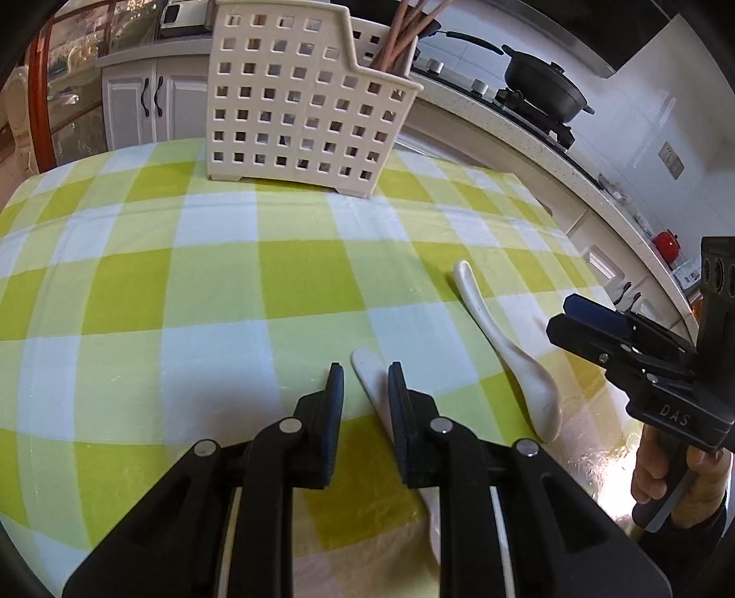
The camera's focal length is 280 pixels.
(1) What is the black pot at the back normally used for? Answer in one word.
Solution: Cooking
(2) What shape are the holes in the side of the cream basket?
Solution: The holes are small squares or rectangles.
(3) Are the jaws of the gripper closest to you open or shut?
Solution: Slightly open
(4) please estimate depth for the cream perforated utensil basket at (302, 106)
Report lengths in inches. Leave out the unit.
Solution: 6.0
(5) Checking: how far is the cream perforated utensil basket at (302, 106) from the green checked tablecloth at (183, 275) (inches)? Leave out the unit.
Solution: 5.2
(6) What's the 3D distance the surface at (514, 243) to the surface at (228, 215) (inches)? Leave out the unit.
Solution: 10.9
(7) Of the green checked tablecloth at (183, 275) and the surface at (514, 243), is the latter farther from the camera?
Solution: yes
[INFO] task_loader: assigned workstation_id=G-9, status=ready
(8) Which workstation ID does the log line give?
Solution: The workstation ID in the log line is G-9.
